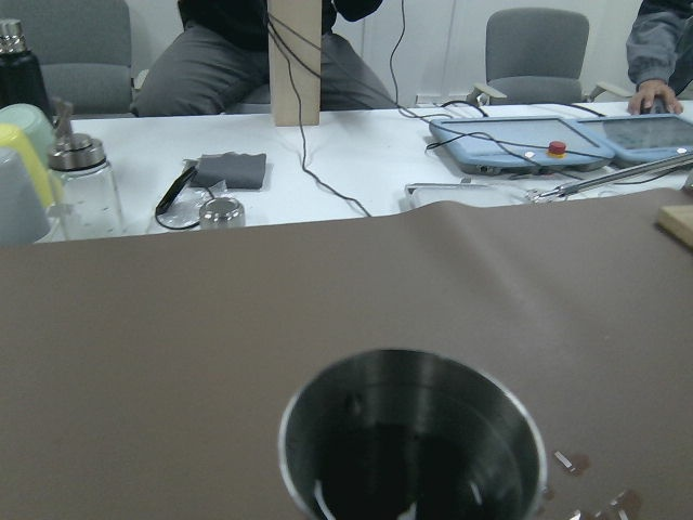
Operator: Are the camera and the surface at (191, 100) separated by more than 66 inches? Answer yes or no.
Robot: No.
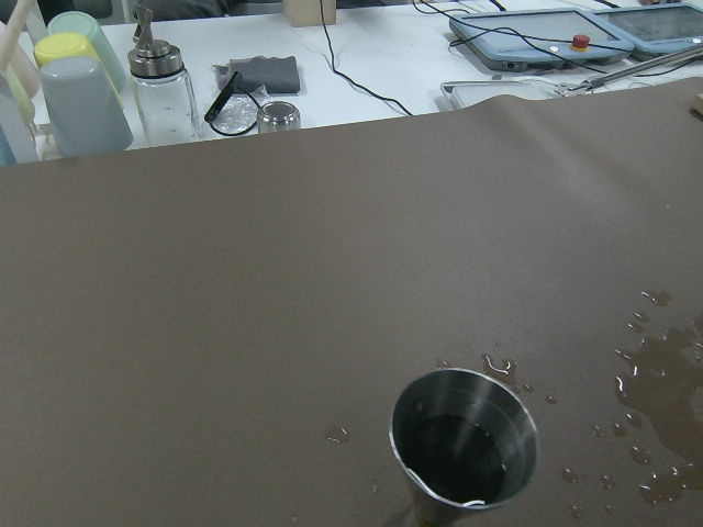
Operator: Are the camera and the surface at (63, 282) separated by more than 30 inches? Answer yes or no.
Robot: No.
